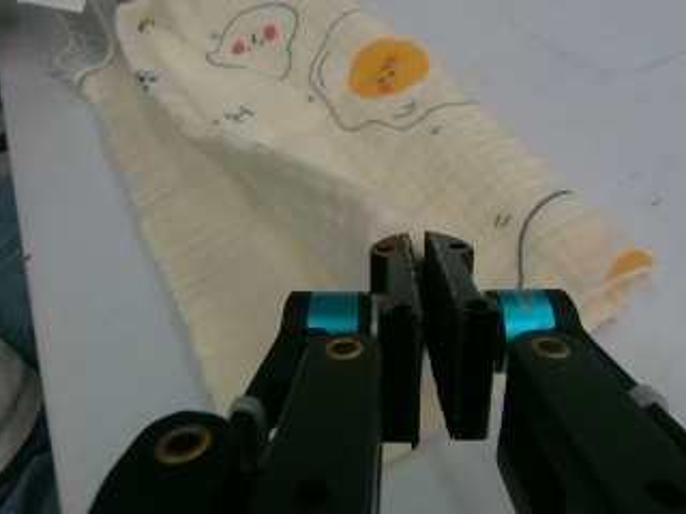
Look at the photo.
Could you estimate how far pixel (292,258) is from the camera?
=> 0.179 m
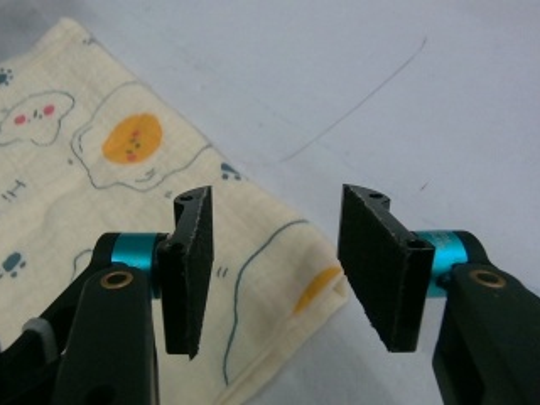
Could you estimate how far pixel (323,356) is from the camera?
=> 0.136 m
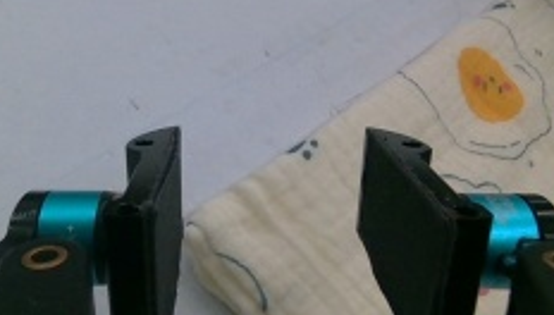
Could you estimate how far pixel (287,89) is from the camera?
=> 0.216 m
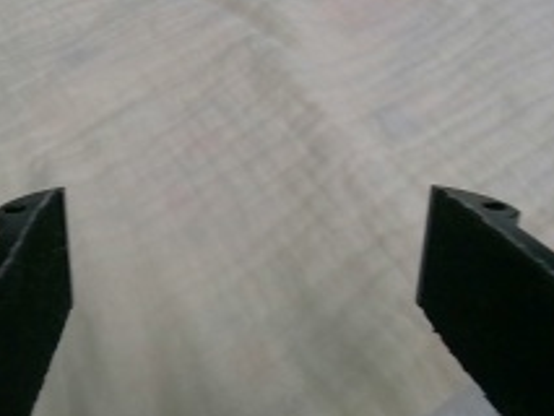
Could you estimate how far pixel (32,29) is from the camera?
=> 0.220 m
